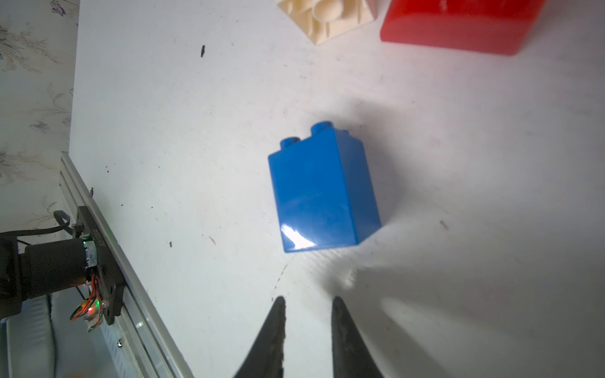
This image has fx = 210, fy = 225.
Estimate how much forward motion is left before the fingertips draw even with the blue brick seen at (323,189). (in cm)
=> 0.6
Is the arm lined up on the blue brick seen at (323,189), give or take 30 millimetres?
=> No
